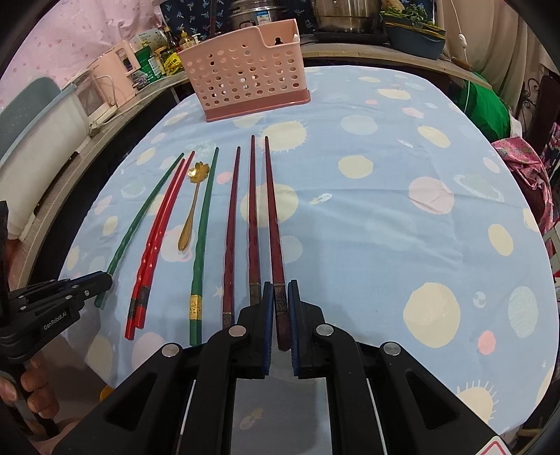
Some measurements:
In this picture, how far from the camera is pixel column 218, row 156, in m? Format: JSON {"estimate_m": 0.257}
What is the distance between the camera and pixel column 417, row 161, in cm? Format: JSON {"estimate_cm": 18.7}
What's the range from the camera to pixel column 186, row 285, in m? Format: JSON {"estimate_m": 0.166}
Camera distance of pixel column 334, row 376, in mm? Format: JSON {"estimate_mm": 52}
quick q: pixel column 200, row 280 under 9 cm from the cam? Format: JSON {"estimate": false}
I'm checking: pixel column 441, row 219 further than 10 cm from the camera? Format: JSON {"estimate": true}
